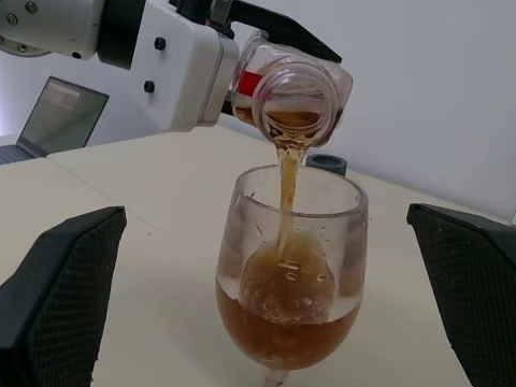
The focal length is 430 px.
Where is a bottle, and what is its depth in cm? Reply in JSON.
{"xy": [291, 94], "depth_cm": 18.0}
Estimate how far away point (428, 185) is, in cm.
65.2
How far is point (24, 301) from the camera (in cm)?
6.2
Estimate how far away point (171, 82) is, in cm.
18.5
